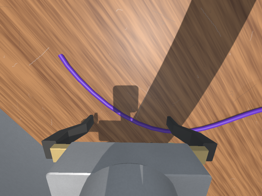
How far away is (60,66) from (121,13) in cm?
10.9

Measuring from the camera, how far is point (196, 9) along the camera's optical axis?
12.3 cm

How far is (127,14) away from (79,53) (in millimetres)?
79

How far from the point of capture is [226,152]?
17.5 centimetres

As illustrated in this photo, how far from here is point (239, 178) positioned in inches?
7.41

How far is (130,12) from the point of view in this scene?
126mm

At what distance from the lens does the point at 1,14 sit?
133 mm

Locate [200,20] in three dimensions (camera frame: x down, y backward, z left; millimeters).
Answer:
(-94, -125, -85)

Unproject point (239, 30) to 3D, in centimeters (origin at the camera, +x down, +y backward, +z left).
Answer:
(-8.3, -12.7, -13.2)

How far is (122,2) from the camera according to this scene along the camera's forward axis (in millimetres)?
124

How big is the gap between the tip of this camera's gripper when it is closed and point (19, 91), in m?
0.177

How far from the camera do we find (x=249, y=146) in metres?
0.169

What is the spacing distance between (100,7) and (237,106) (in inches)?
9.14

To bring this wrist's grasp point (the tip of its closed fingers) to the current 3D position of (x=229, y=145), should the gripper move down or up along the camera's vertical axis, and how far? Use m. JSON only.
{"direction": "down", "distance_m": 0.049}

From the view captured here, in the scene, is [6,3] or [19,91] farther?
[19,91]

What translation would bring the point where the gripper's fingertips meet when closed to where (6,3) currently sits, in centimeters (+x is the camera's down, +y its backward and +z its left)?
(-14.9, 1.3, 15.5)

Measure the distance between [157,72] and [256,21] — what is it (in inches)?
4.99

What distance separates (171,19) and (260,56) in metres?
0.125

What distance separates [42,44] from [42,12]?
0.126ft

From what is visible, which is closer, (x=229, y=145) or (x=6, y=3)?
(x=6, y=3)

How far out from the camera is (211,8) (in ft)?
0.400

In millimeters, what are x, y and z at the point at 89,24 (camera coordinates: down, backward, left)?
(-94, -132, 53)

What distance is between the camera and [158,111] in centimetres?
16.0

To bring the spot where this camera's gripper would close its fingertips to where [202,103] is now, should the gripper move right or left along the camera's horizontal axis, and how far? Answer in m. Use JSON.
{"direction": "right", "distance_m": 0.107}
